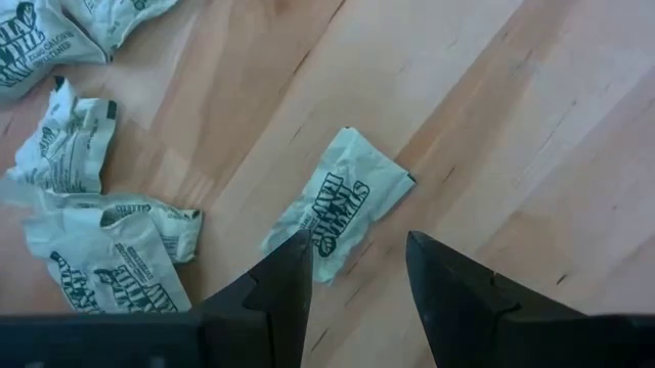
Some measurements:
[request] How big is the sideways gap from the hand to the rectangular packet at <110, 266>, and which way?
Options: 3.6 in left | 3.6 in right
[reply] 3.6 in left
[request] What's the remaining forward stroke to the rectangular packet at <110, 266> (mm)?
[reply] 8 mm.
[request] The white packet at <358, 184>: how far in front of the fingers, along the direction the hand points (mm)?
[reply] 14 mm.
